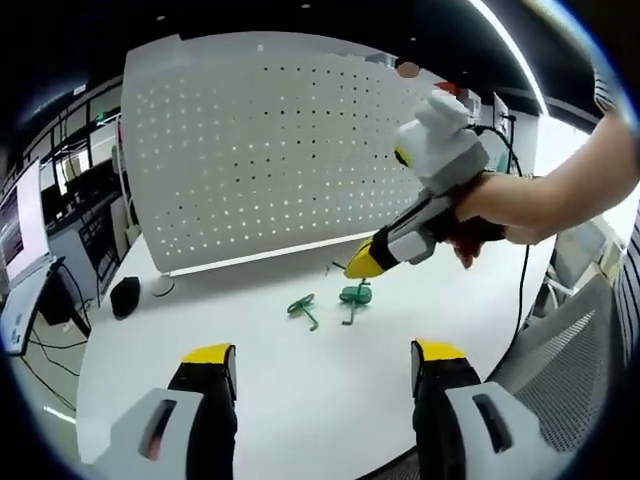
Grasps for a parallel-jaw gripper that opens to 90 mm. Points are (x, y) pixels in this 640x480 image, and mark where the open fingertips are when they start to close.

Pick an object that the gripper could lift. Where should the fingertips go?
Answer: [[353, 285], [358, 308]]

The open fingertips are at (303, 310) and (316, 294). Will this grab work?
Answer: No

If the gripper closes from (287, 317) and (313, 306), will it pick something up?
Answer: No

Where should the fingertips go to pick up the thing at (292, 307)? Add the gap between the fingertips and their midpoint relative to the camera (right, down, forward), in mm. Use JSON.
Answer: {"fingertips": [[286, 302], [318, 317]], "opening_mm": 54, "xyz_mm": [-27, 87, 279]}

